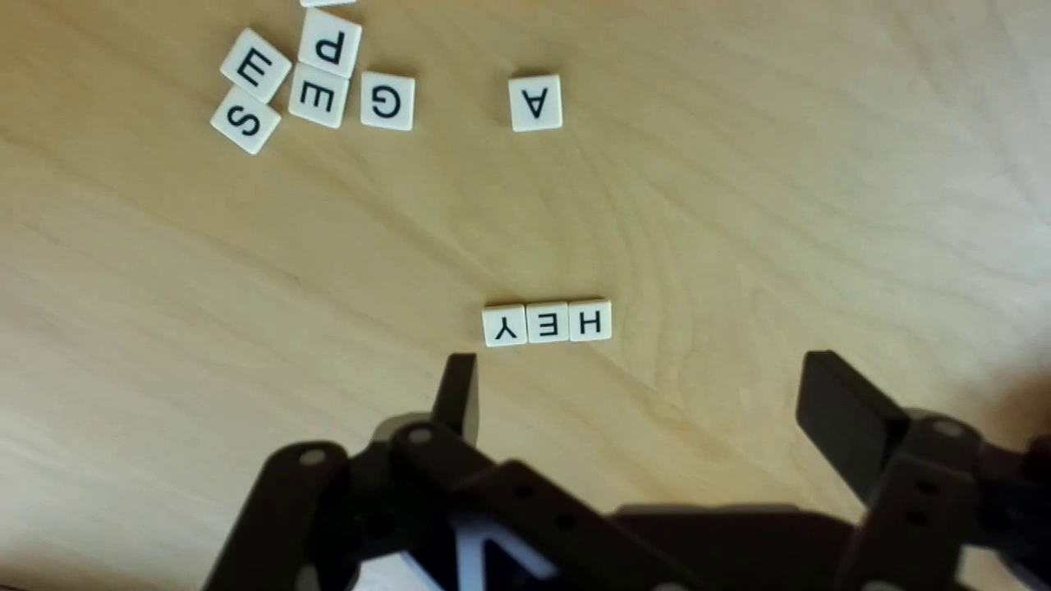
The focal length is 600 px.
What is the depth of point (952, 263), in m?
0.26
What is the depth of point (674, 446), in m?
0.30
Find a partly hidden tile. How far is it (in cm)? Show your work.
Location: (246, 120)
Edges: (231, 140), (258, 101)
Size in pixels = √((258 - 231)² + (140 - 101)²) = 47 px
Real size ≈ 1.8 cm
Distance = focal length × real size / size in pixels = 600 × 1.8 / 47 = 23.0 cm
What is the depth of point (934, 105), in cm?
23.1
